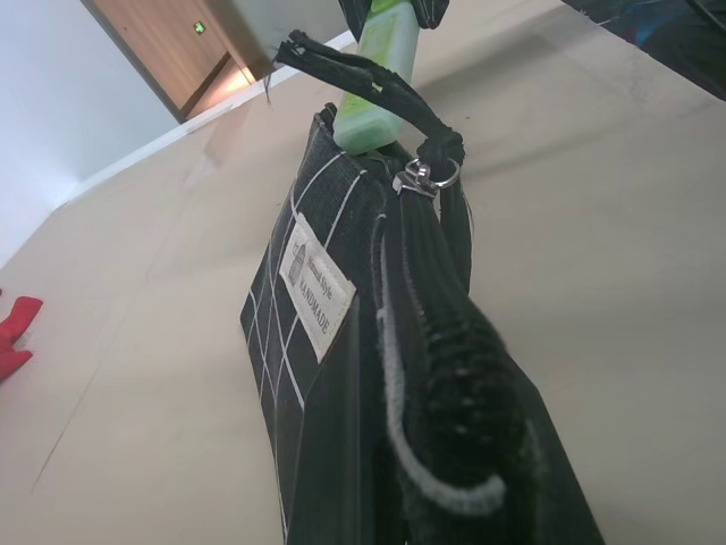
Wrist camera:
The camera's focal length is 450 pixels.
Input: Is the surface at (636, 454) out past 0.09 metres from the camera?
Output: Yes
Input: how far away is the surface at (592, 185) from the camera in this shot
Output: 0.213 metres
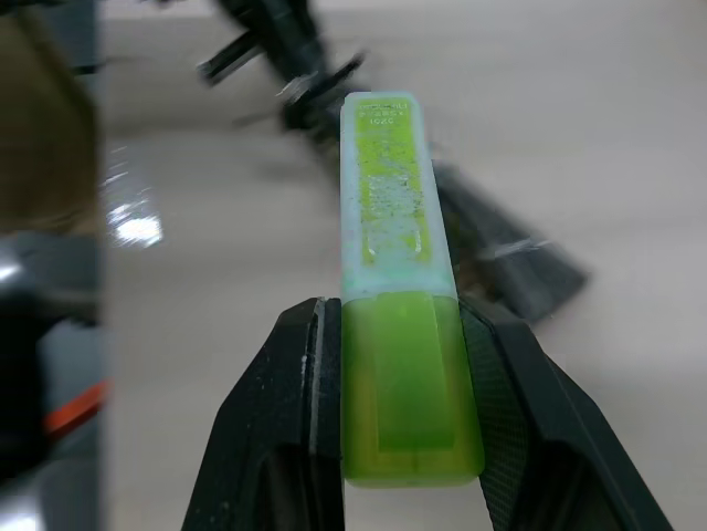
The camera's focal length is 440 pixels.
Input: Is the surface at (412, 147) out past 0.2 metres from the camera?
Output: No
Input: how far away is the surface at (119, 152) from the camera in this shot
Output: 0.308 metres
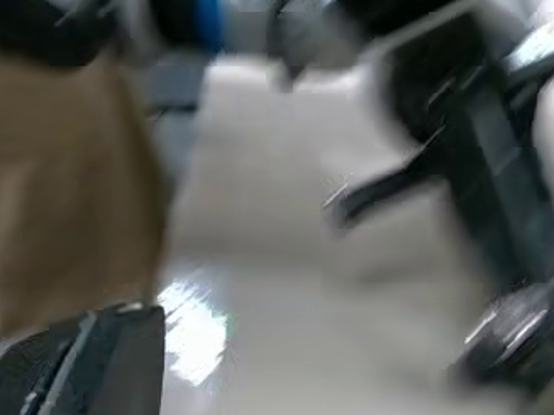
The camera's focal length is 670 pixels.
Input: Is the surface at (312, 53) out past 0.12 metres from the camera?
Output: Yes
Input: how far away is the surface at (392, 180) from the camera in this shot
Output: 0.265 metres
